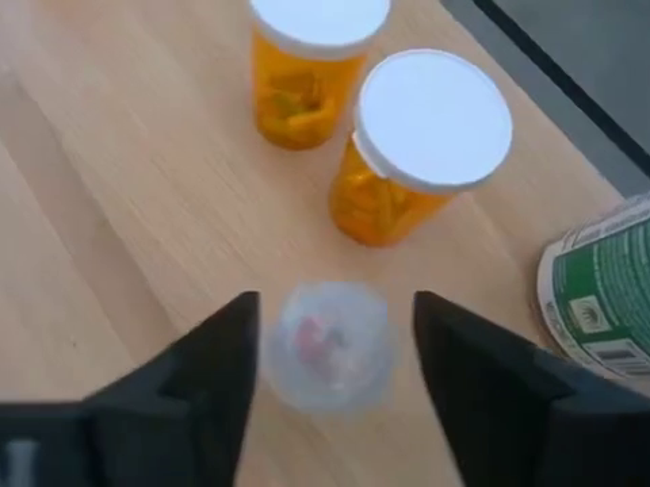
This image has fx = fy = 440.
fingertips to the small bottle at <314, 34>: 7.9 cm
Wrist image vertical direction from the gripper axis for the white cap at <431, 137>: up
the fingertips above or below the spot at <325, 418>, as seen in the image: above
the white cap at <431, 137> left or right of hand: right
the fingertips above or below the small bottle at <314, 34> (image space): below
